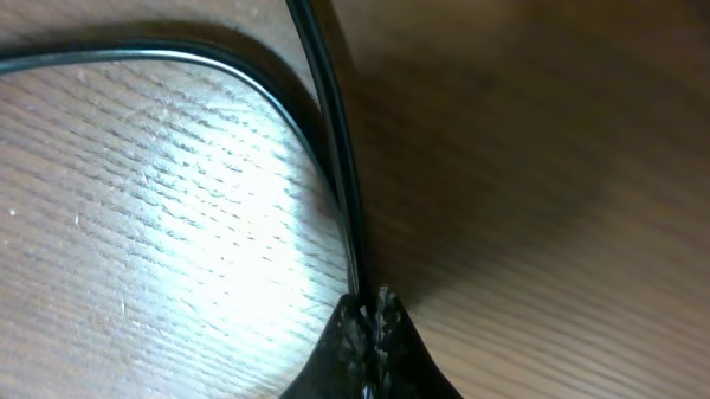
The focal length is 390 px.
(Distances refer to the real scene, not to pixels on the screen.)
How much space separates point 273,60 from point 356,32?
1.7 cm

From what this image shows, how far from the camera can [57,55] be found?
0.076 metres

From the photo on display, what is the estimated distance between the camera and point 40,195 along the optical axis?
9.0 centimetres

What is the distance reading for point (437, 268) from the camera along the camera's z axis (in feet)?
0.305

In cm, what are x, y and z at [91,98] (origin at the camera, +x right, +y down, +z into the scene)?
(-5.5, -2.1, 8.0)

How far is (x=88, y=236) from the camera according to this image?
0.308 ft

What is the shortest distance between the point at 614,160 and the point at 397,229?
0.159ft

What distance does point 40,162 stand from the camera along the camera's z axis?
0.086 m

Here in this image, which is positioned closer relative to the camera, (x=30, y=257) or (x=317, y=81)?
(x=317, y=81)

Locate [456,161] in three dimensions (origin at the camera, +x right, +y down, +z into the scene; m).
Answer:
(0.022, -0.008, 0.081)

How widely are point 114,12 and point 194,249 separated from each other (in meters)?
0.053

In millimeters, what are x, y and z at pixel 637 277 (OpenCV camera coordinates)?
(68, 19, 91)

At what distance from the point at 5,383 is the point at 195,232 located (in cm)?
8.6

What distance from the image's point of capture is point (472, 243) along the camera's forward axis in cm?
8.9

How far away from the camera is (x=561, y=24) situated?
0.069 metres

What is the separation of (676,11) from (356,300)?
0.278 ft

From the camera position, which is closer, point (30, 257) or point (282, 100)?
point (282, 100)

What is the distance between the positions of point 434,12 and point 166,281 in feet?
0.290

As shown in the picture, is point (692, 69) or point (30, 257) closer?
point (692, 69)

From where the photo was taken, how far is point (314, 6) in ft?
0.231

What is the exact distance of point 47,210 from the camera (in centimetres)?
9.1
